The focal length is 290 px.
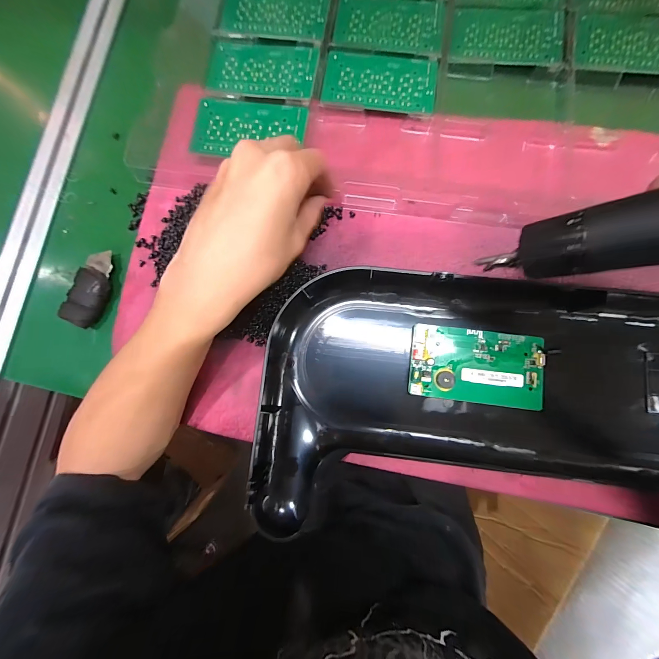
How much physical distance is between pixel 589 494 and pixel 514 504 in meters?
0.379

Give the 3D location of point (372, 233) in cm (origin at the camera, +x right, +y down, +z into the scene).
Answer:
(4.0, -8.9, 27.4)

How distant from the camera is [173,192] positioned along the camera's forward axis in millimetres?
282

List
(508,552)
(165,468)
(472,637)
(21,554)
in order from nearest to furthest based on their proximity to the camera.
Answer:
(21,554), (472,637), (508,552), (165,468)

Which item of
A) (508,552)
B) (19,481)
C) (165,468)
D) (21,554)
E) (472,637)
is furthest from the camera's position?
(165,468)

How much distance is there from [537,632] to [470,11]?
0.801 m

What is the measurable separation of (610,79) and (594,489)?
1.228 ft

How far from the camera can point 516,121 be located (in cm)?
27.9

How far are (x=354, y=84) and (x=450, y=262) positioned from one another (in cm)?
19.5

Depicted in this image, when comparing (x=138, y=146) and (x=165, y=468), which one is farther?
(x=165, y=468)

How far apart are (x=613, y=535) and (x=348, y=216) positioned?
27.43 inches

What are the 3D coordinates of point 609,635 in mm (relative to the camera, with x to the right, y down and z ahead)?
(461, 505, 486)

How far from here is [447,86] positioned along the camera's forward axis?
11.14 inches

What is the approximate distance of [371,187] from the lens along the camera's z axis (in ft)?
0.907

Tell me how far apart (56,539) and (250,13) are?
0.484 m

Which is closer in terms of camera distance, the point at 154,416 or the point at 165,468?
the point at 154,416

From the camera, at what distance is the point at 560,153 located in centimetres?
27.0

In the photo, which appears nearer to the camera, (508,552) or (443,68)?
(443,68)

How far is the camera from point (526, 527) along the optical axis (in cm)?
51.8

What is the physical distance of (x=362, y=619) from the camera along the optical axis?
12.28 inches

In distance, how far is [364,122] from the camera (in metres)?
0.280

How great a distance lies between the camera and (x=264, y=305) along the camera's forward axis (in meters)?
0.260

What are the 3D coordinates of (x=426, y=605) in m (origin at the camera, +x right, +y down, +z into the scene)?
(0.110, 0.314, 0.336)
